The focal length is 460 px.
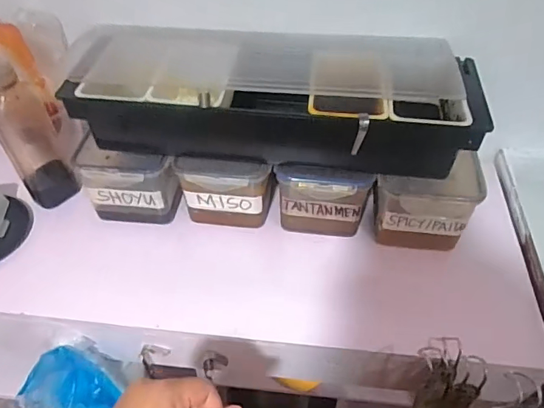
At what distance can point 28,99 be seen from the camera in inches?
22.43

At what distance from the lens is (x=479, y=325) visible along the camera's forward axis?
0.609 metres

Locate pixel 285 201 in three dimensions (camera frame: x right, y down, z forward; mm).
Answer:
(18, -3, 598)

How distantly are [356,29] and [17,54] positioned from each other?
518mm

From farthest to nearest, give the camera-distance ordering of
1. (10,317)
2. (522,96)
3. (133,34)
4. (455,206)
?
(10,317)
(522,96)
(133,34)
(455,206)

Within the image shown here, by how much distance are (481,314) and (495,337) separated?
1.46 inches

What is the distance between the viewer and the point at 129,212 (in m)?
0.639

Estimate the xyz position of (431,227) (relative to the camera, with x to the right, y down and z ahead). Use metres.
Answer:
(0.203, 0.030, 0.582)

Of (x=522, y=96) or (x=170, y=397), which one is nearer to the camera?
(x=170, y=397)

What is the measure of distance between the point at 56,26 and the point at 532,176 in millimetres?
727

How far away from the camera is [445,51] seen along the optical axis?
1.887 feet

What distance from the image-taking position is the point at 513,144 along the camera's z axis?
0.718 metres

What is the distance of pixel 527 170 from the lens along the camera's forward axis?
688mm

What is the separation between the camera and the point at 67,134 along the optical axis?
70.5 centimetres

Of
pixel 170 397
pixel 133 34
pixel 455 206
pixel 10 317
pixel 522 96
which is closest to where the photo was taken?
pixel 170 397

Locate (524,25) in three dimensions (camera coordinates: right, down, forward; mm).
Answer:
(363, -256, 655)

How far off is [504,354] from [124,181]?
517 millimetres

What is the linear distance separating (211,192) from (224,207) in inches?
1.26

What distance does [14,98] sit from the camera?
55.4cm

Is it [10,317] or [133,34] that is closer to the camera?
[133,34]

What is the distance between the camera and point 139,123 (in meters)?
0.588

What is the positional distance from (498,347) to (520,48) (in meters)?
0.425

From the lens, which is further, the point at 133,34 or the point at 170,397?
the point at 133,34
